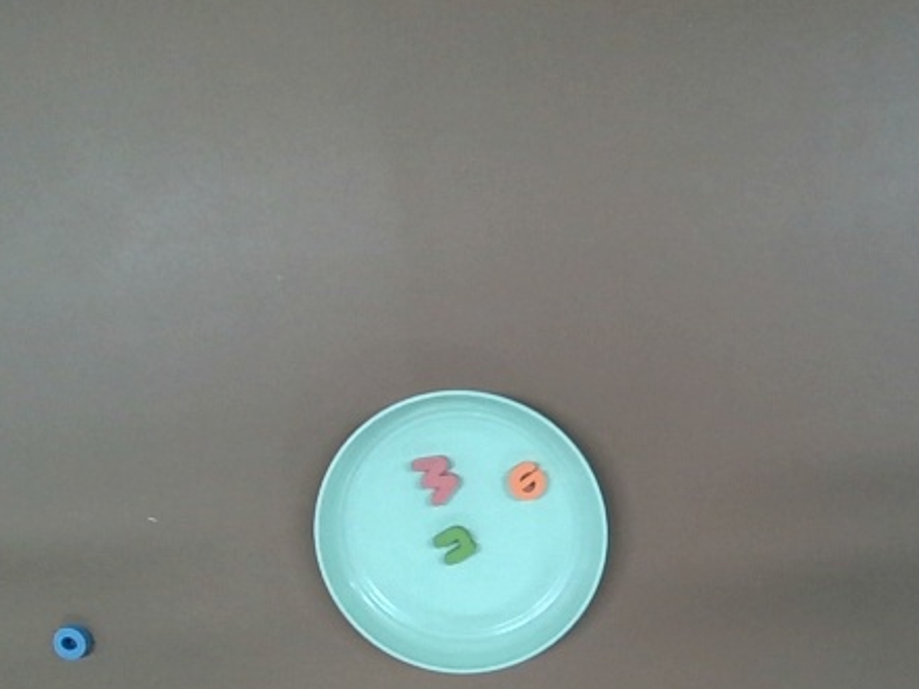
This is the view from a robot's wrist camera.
From the image, the width of the blue plate at 464,581 is estimated at 0.197 m.
Seen from the camera, the blue plate at 464,581 lies at a depth of 0.574 m.
